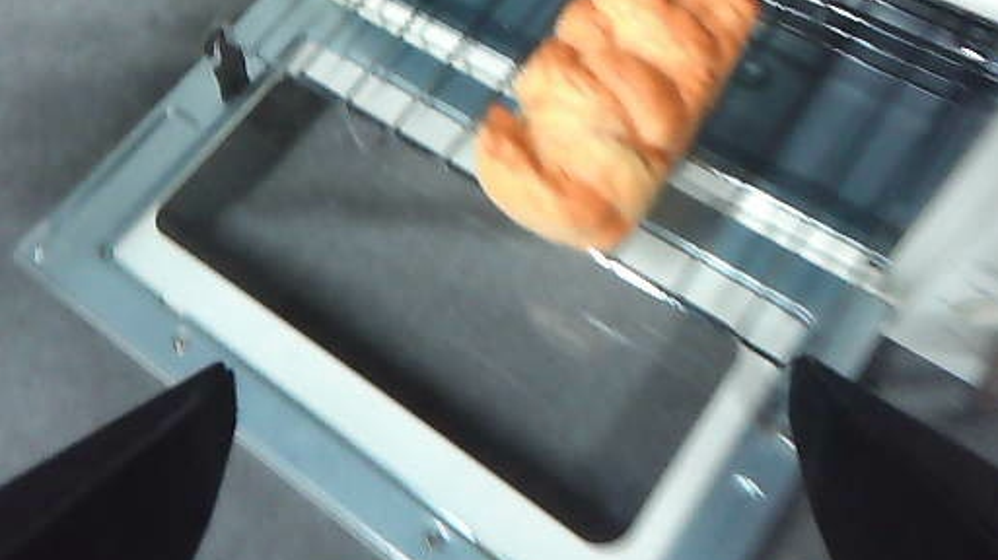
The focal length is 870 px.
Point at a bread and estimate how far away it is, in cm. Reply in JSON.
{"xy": [615, 92], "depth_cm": 26.1}
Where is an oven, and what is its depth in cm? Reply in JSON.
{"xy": [545, 424], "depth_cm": 34.0}
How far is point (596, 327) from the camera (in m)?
0.354
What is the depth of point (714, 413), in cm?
31.1
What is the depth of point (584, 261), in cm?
36.7
